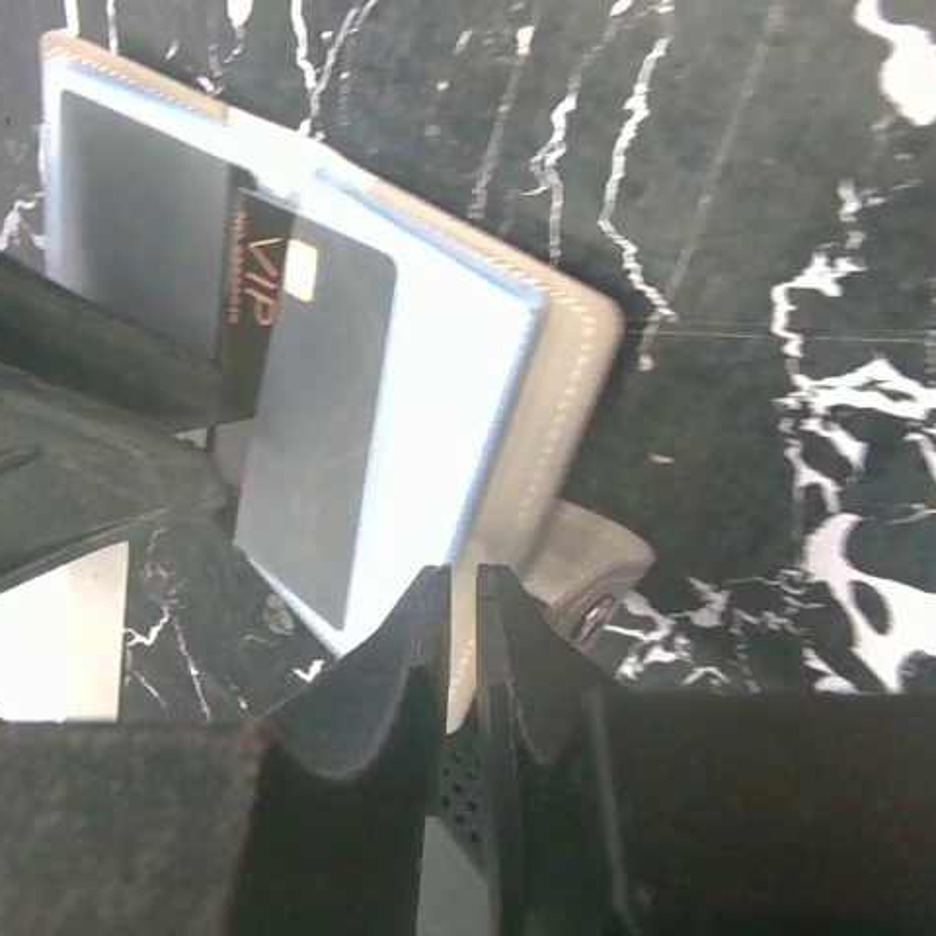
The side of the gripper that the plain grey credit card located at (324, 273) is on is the left.
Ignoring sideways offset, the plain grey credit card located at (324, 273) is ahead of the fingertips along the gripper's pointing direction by 5.7 cm.
